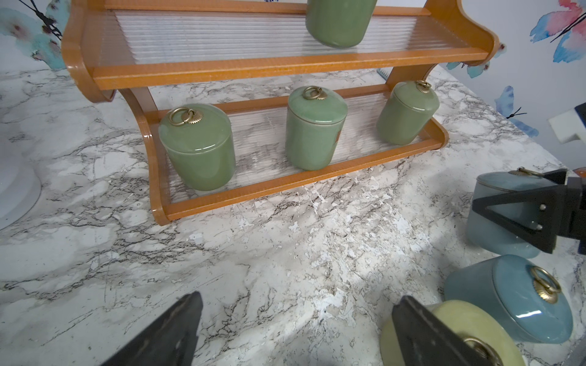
Suppose the sage green canister at pixel column 412, row 105 is centered in the frame; which way should the camera turn to center the blue canister at pixel column 505, row 285 instead, right or left?
Answer:
right
Rotate this picture by 180°. Which side is the blue canister at pixel column 505, row 285 on relative to the sage green canister at pixel column 412, row 105, left or right?
Answer:
left
If the blue canister at pixel column 505, row 285 and the sage green canister at pixel column 412, row 105 swapped places, would the blue canister at pixel column 505, row 285 look smaller to the camera afterward?
Answer:
yes
